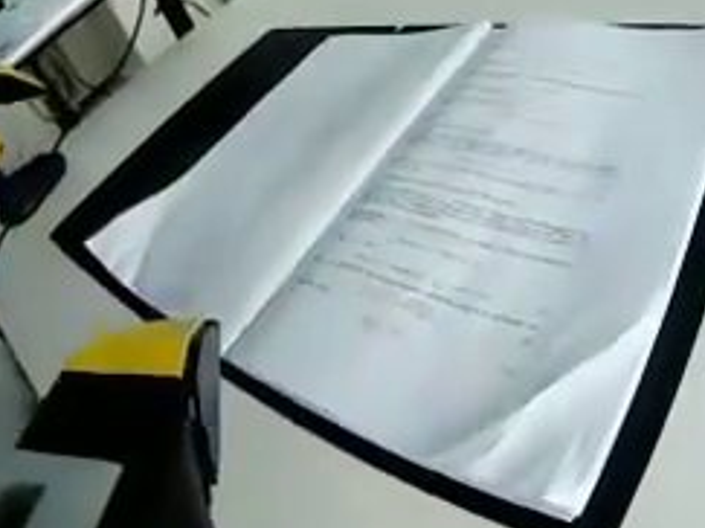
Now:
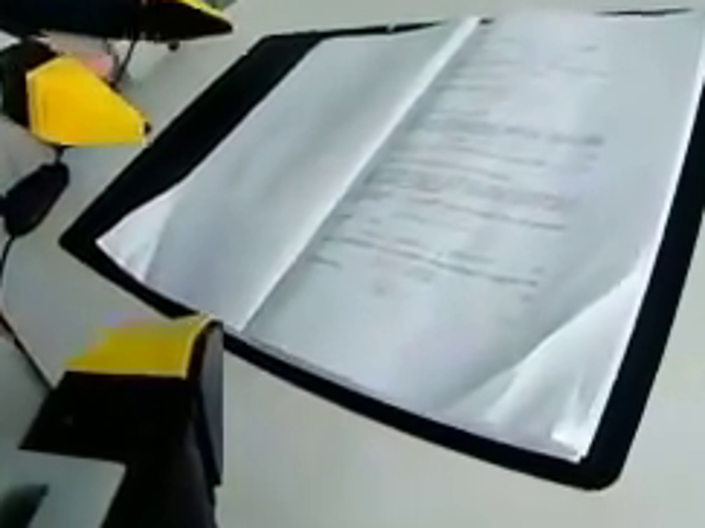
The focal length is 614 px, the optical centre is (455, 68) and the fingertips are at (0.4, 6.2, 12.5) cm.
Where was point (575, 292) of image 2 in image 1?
[579, 339]
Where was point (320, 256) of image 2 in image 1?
[311, 280]
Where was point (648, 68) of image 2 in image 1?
[668, 88]
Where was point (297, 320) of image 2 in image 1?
[283, 349]
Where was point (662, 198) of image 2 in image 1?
[678, 238]
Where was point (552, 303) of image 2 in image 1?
[554, 350]
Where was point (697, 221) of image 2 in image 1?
out of view
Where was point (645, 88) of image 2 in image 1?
[664, 111]
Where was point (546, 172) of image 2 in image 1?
[555, 201]
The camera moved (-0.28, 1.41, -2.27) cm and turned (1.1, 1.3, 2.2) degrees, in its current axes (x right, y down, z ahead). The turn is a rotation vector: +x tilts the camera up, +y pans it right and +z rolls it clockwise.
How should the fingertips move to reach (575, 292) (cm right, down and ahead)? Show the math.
Match in image 1: (579, 339)
Lens distortion: too large to triangulate
Depth ≈ 24.0 cm
Right of the camera ≈ 5.0 cm
Down from the camera ≈ 9.3 cm
Offset = (right, down, depth) − fingertips = (5.0, 9.3, 24.0) − (0.4, 6.2, 12.5) = (4.6, 3.1, 11.5) cm
Is that point where the fingertips would close? no
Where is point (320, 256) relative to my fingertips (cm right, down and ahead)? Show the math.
Match in image 1: (311, 280)
Lens distortion: noticeable, but triangulation still works here
Corrected for the turn = (311, 280) rotated by (-1.1, -1.3, -2.2) degrees = (304, 300)
Shift in y = 300 − 256 = 44 px
Pixels from centre = 300 − 68 = 232 px
Depth = (focal length × move down − pixels from centre × move ahead) ÷ shift = (614 × 1.41 − 232 × (-2.27)) ÷ 44 = (865.74 − (-526.64)) ÷ 44 = 1392.38 ÷ 44 = 31.6 cm
Right of the camera ≈ -7.3 cm
Down from the camera ≈ 10.2 cm
Offset = (right, down, depth) − fingertips = (-7.3, 10.2, 31.6) − (0.4, 6.2, 12.5) = (-7.7, 4.0, 19.1) cm
Is that point where the fingertips would close? no
